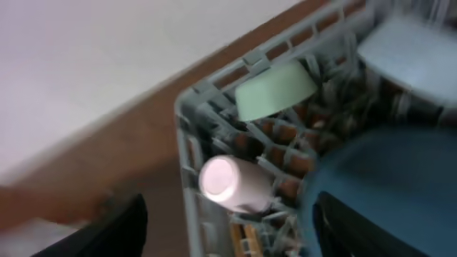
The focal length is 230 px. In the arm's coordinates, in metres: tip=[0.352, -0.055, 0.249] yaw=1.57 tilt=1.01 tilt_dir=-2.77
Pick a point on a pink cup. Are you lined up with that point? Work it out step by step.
Pink cup: at (235, 182)
Spot straight below the gripper: (329, 236)
Gap right in the picture ≈ -0.077 m
Gap up in the picture ≈ 0.056 m
Picture right, in the arm's axes = (cos(yaw), sin(yaw)) = (cos(1.57), sin(1.57)) = (0.001, 1.000)
Picture up, in the arm's axes = (-sin(yaw), cos(yaw)) = (-1.000, 0.001)
Move = gap right × picture right + gap up × picture up = -0.077 × (0.001, 1.000) + 0.056 × (-1.000, 0.001) = (-0.056, -0.077) m
Target = tip + move = (0.352, -0.055) + (-0.056, -0.077) = (0.296, -0.132) m
Distance to move = √((-0.056)² + (-0.077)²) = 0.095 m
Lined up (within 0.02 m)? 0.095 ≥ 0.02, so no
